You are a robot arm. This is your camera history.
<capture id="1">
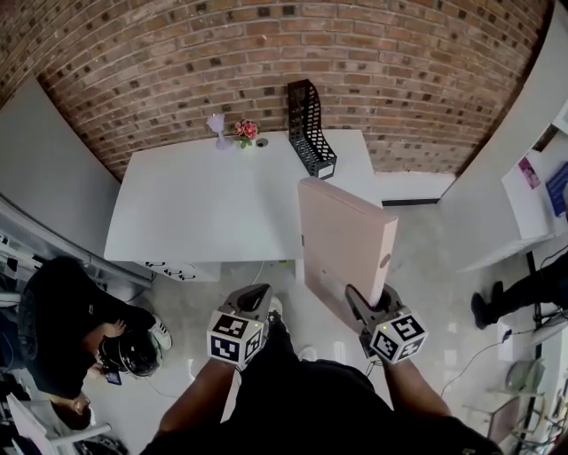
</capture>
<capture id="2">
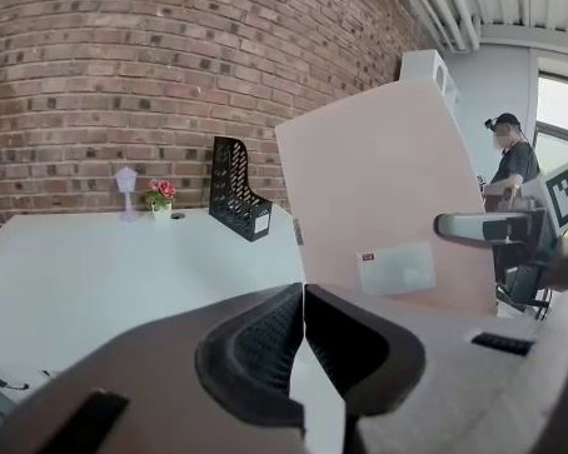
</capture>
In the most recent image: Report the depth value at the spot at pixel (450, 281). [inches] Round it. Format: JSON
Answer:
{"answer_in": 7}
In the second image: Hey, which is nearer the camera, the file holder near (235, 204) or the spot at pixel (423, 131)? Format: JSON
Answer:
{"answer": "spot at pixel (423, 131)"}
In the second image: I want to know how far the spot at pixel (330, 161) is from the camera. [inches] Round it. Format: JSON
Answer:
{"answer_in": 9}
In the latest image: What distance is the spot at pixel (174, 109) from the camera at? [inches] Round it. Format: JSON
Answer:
{"answer_in": 22}
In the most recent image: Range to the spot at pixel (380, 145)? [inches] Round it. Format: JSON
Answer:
{"answer_in": 8}
